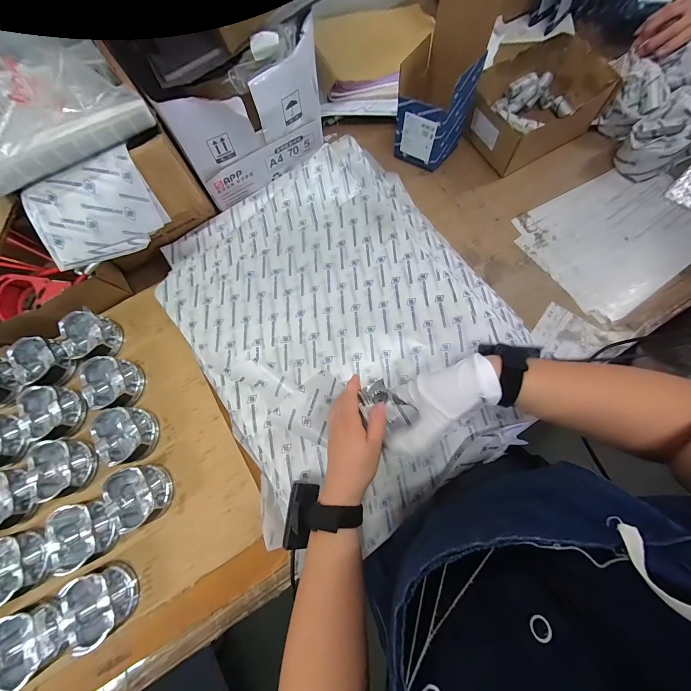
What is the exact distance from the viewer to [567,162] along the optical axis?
596 millimetres

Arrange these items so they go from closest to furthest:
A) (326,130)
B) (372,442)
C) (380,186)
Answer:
(372,442), (380,186), (326,130)

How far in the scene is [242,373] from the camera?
47.2 cm

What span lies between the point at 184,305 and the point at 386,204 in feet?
1.324

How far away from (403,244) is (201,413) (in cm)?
44.0

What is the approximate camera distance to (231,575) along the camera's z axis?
42.8 centimetres

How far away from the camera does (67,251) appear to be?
39.9cm

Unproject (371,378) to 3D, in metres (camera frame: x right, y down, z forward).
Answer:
(0.040, 0.051, 0.465)

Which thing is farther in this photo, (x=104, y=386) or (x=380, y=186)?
(x=380, y=186)

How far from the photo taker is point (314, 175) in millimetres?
549

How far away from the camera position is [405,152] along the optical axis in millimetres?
592

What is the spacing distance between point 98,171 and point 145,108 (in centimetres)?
10.0

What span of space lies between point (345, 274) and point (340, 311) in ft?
0.233

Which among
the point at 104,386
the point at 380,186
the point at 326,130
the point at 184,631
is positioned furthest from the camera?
the point at 326,130

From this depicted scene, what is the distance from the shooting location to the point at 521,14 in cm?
66.7

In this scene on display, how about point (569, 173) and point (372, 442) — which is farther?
point (569, 173)

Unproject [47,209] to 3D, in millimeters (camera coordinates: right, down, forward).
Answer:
(-377, -172, 383)

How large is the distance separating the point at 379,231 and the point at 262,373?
0.318 meters

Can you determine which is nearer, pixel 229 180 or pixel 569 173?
pixel 229 180

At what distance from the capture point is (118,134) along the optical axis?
1.260 feet

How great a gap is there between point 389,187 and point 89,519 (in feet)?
2.354

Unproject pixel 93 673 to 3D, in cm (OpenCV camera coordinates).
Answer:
(-34.3, 44.6, 41.0)

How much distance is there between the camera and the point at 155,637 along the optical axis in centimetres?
40.9
